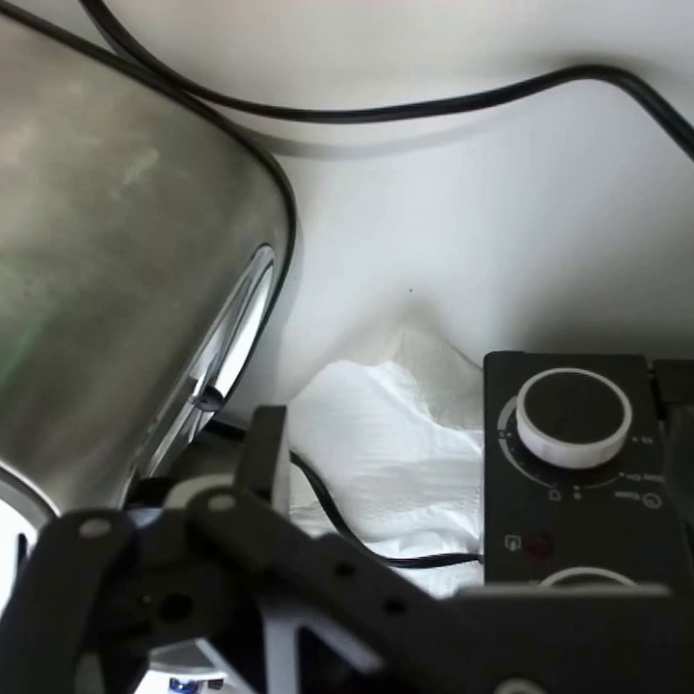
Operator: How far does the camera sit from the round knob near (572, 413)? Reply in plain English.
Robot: The depth of the round knob near (572, 413) is 0.271 m.
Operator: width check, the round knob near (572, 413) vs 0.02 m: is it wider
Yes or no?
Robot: Yes.
